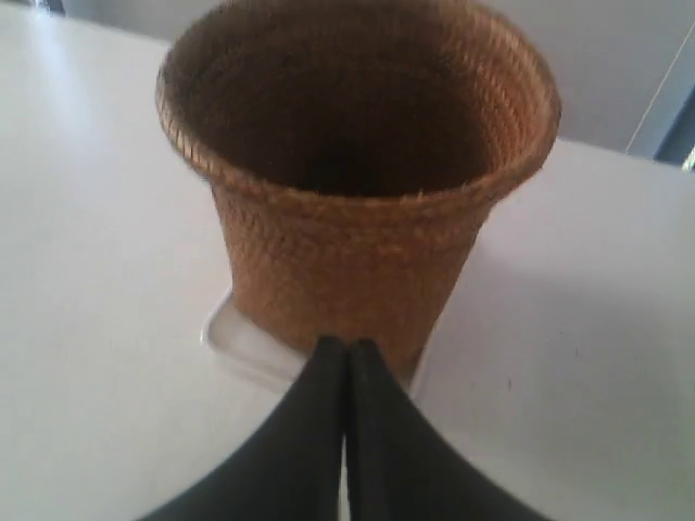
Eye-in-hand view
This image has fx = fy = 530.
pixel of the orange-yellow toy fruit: Not in this picture.
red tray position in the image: Red tray not found.
